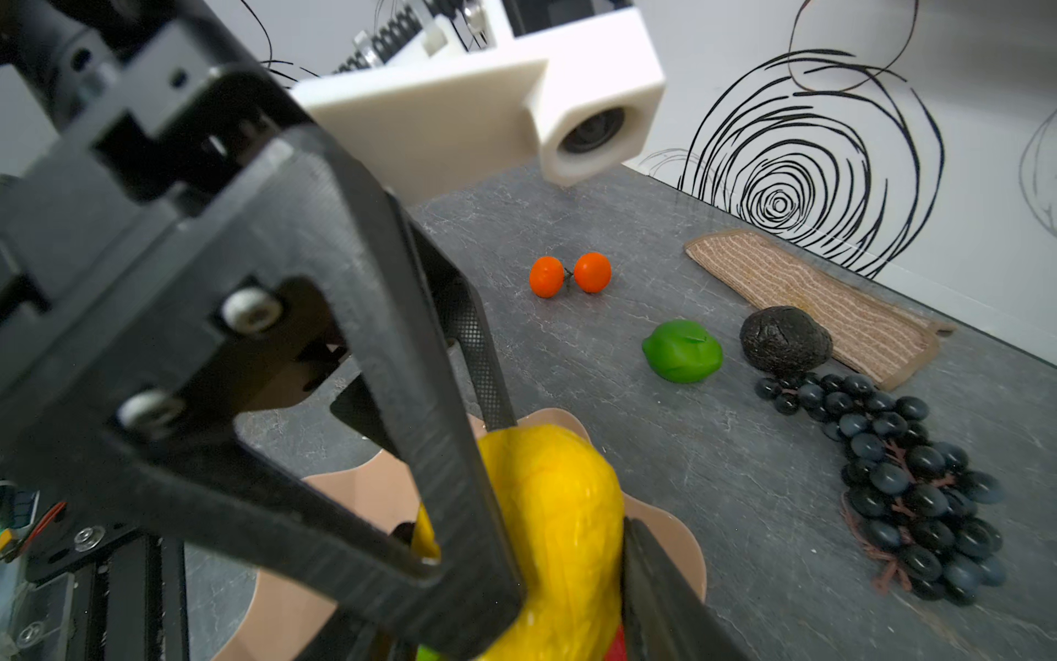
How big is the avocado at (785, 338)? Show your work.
Physical size ≈ 6.1 cm
Endpoints: (777, 306), (795, 376)
Size in the image = √((795 − 777)² + (376 − 306)²) = 72 px
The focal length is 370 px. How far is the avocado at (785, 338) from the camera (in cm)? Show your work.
Depth = focal length × physical size / size in the image = 370 × 6.1 / 72 = 31.3 cm
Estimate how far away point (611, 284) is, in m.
0.45
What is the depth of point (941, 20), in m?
0.37
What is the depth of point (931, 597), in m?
0.23
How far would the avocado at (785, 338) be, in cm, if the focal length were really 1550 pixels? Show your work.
Depth = focal length × physical size / size in the image = 1550 × 6.1 / 72 = 131.3 cm
